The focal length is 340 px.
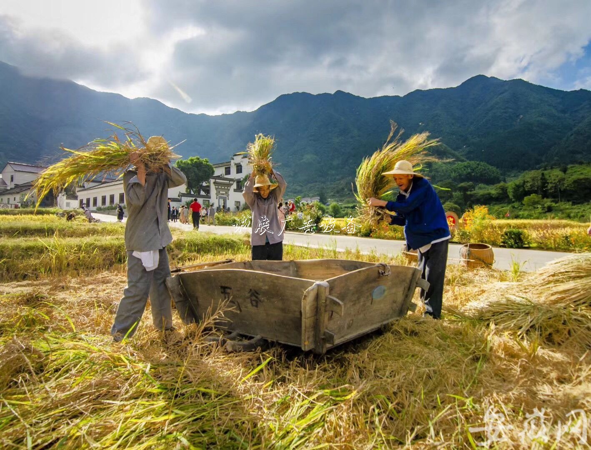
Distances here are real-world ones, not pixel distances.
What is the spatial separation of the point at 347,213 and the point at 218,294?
1273 inches

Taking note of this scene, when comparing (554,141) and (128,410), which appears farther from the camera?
(554,141)

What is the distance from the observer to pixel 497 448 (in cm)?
140

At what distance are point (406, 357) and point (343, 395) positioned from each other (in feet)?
2.15

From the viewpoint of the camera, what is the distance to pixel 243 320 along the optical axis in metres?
2.56

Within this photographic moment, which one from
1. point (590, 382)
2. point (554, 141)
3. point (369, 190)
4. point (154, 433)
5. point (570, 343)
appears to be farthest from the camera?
point (554, 141)

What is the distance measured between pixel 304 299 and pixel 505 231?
35.5 feet

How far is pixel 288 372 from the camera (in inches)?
84.2

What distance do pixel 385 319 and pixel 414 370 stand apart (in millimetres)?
731

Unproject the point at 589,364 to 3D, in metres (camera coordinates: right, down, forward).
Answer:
(1.84, 0.87, 2.11)

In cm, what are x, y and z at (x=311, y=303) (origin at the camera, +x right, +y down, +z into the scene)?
(10, 48, 207)

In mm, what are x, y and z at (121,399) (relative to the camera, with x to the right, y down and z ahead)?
(-836, 838, 1620)

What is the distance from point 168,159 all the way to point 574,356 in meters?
3.39

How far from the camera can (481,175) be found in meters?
51.7

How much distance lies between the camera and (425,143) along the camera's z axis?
4.45 m

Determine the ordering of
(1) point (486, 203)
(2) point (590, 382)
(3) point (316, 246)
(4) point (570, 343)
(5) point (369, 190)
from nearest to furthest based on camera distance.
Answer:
(2) point (590, 382), (4) point (570, 343), (5) point (369, 190), (3) point (316, 246), (1) point (486, 203)

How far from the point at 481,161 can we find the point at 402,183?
6323 centimetres

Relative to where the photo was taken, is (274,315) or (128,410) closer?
(128,410)

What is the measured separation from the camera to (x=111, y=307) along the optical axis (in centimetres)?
364

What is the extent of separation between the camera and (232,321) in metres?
2.60

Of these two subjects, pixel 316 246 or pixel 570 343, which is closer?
pixel 570 343

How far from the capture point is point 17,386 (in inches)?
65.9

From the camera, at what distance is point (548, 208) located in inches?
1106
